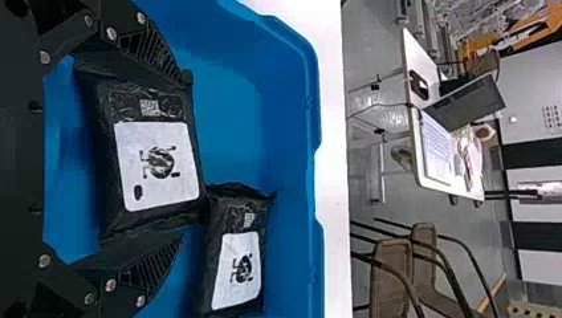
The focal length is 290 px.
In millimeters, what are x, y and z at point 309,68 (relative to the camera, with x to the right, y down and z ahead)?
(28, -102, 328)

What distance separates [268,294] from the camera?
12.10 inches

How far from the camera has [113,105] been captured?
21.1 cm

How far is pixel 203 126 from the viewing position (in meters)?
0.29

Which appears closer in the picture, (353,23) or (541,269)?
(353,23)

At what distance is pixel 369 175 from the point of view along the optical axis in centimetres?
221.3

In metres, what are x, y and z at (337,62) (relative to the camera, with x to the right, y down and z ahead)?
(0.095, -0.173, 0.523)

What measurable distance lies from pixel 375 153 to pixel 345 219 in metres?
1.99

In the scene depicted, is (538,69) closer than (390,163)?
No

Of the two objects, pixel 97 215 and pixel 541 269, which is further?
pixel 541 269

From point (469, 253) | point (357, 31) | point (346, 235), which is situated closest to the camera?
point (346, 235)

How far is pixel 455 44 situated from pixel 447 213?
325.4 centimetres

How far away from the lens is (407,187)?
2.80 metres

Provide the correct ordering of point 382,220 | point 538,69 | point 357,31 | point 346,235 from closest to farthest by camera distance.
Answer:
point 346,235 → point 382,220 → point 357,31 → point 538,69

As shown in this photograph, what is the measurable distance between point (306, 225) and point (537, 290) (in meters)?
9.56

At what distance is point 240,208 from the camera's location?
27.1 centimetres

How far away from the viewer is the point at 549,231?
7067 millimetres

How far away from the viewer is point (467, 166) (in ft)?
4.75

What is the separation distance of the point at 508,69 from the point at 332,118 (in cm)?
924.9

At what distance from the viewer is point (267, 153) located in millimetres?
337

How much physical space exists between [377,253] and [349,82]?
138.5cm

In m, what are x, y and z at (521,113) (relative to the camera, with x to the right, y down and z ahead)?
(5.985, -1.130, 7.210)

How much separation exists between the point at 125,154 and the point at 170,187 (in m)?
0.04
